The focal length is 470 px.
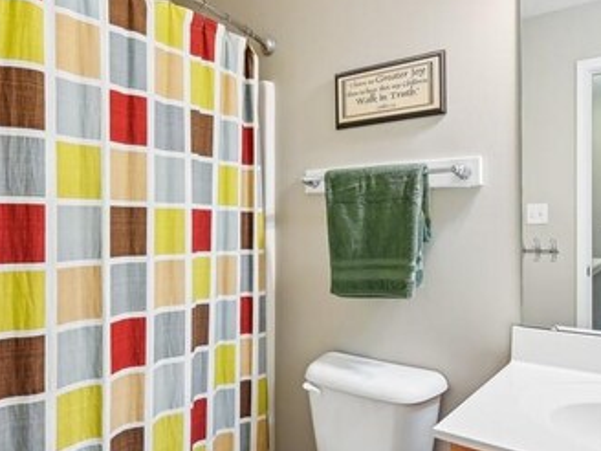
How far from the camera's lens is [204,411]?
1.63m

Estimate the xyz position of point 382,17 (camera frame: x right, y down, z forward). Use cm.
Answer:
(28, -69, 154)

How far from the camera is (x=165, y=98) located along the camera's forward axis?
4.93ft

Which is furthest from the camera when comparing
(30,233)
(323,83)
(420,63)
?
(323,83)

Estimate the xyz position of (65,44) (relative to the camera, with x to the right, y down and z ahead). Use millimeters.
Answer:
(-570, -449, 1270)

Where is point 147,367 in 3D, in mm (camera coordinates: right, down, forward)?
(-419, 405, 1416)

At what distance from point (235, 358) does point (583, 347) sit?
1.14 m

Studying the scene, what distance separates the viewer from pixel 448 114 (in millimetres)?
1392

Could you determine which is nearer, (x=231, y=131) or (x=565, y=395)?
(x=565, y=395)

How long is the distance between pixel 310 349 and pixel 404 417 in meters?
0.51

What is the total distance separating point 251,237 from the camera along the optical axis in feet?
5.91

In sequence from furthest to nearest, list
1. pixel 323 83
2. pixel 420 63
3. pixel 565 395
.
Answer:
1. pixel 323 83
2. pixel 420 63
3. pixel 565 395

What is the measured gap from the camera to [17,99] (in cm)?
120

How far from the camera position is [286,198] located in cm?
183

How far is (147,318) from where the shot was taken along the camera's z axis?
1.42 metres

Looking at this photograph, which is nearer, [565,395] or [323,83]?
[565,395]

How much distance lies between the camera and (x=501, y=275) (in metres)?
1.30

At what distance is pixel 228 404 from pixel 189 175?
816 mm

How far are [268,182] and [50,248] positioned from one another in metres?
0.81

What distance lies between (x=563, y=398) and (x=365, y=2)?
1.34 metres

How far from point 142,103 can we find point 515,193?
3.58 feet

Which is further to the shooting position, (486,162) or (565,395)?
(486,162)

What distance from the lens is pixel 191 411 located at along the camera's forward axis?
1.56 metres
